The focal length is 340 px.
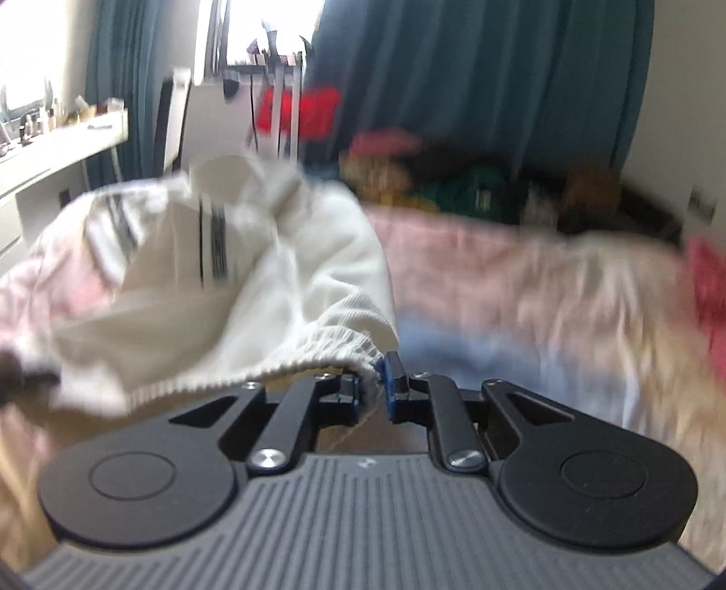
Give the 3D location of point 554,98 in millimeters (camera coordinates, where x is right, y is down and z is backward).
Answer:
(930, -931, -1319)

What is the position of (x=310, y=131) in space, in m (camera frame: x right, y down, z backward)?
(-0.225, -0.585, -1.191)

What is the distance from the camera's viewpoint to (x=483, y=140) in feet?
4.878

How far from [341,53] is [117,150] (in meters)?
1.324

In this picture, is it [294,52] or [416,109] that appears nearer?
[294,52]

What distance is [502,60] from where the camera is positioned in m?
1.246

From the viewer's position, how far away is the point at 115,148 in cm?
134.7

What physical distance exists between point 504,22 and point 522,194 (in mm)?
878

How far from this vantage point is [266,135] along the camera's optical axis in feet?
3.859

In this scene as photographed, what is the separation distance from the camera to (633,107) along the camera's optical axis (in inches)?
49.14

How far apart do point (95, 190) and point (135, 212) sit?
1.612 m

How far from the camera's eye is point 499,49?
47.96 inches

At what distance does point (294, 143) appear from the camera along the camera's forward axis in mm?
1228

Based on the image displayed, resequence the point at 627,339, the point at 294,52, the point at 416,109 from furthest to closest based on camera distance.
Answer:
1. the point at 416,109
2. the point at 294,52
3. the point at 627,339

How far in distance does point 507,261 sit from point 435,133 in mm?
1160

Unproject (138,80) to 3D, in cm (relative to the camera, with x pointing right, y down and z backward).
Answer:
(-126.0, -111.3, -125.7)

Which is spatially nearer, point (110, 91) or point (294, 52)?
point (294, 52)

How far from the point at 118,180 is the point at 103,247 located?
1.496 m

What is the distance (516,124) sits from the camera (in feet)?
4.655

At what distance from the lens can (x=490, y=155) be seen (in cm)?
131.8

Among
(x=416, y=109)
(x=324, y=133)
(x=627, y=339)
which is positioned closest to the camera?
(x=627, y=339)

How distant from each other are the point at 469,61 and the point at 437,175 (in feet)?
2.150

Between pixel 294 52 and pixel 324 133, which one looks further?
pixel 324 133
